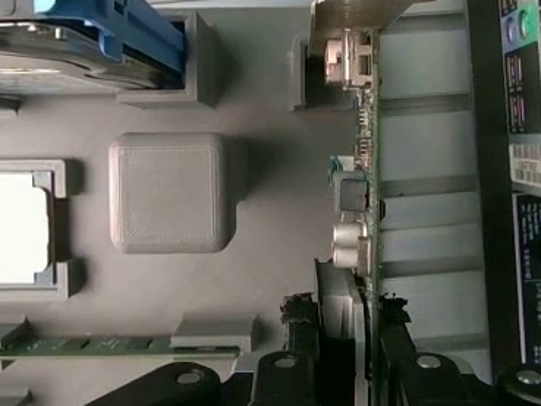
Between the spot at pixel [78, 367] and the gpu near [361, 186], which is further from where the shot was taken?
The spot at pixel [78, 367] is further.
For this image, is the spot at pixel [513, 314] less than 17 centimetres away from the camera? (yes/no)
no
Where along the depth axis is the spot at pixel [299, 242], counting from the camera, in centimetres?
About 28 centimetres.
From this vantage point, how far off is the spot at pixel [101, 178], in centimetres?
It's about 28 centimetres away.
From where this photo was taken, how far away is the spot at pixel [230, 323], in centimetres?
Approximately 28 centimetres.
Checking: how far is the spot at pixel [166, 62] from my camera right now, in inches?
Maybe 8 inches.
